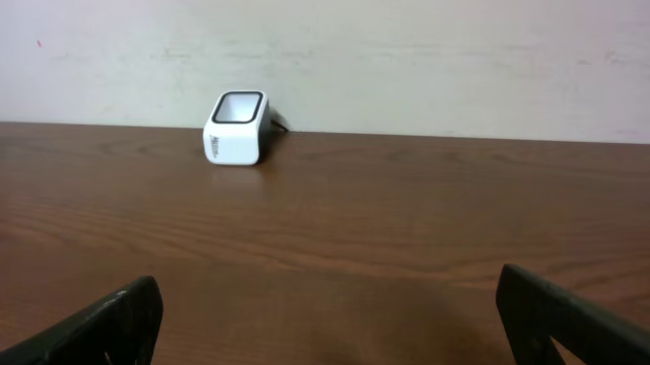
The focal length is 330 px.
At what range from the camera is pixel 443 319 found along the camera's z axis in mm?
271

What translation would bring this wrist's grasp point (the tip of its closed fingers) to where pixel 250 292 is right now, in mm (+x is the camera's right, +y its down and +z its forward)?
(-66, 69, 210)

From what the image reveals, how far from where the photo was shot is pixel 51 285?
0.323 m

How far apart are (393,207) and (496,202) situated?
12.7 cm

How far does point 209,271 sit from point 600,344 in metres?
0.321

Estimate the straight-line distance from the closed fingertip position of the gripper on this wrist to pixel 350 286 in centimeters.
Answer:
22.2

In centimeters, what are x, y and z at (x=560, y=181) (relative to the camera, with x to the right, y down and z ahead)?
(31.9, 0.1, 43.7)

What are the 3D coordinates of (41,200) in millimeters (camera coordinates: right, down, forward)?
(-395, 27, 458)

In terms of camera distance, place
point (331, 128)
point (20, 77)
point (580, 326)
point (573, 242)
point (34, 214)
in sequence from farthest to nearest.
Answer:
point (20, 77), point (331, 128), point (34, 214), point (573, 242), point (580, 326)

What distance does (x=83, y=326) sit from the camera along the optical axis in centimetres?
6.4

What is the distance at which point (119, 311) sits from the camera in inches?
2.94

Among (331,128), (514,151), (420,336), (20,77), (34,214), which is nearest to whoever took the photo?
(420,336)

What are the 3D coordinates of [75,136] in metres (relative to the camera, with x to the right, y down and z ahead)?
(-0.498, -0.091, 0.659)

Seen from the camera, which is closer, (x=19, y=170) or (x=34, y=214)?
(x=34, y=214)

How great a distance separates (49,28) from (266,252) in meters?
0.636

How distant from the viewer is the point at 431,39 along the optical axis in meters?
0.501

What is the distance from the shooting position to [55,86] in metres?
0.674

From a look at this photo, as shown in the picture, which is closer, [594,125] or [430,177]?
[430,177]

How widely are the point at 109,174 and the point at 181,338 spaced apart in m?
0.357

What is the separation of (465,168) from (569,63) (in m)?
0.223

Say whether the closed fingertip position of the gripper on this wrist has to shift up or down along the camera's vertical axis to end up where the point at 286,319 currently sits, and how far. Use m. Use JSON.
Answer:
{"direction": "down", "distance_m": 0.083}

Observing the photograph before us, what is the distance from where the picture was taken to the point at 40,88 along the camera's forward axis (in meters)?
0.684

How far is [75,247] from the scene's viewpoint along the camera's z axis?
1.210ft

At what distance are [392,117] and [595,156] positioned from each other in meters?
0.311

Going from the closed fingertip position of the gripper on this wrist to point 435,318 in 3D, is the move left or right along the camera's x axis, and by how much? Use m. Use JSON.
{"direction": "right", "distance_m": 0.094}

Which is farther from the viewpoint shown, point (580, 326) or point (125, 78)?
point (125, 78)

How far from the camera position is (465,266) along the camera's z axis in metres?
0.319
